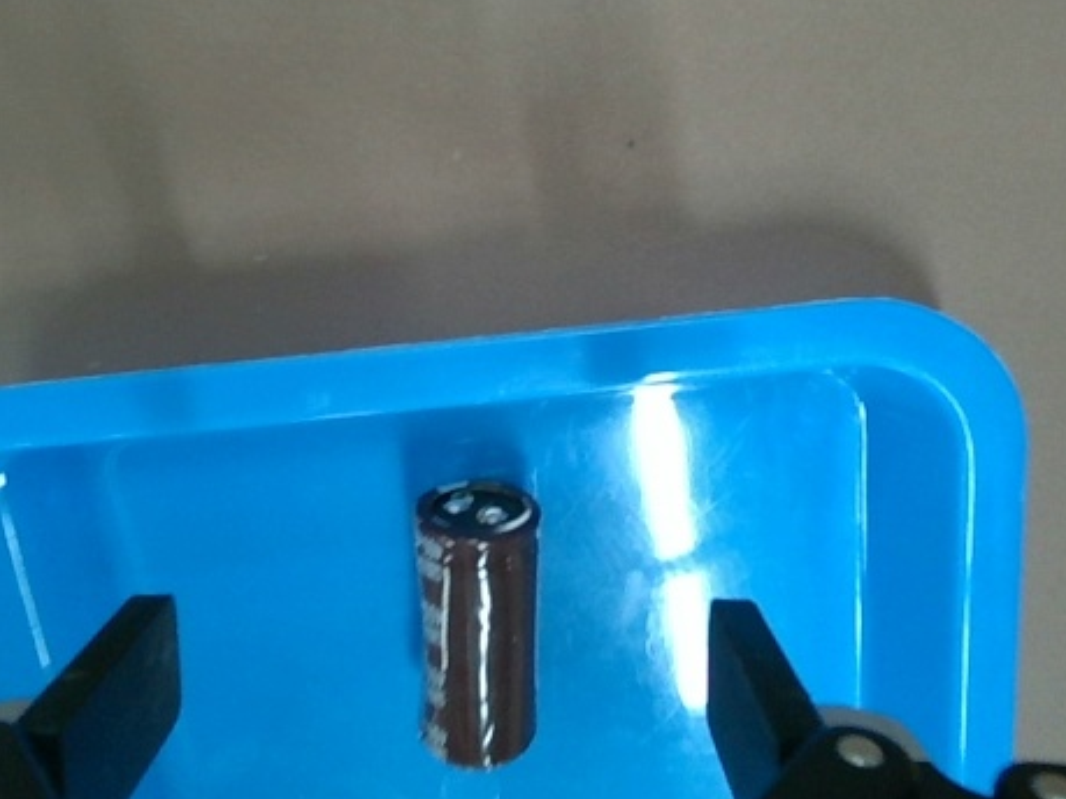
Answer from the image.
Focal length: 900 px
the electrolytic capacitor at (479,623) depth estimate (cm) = 20
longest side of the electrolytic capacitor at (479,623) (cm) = 7
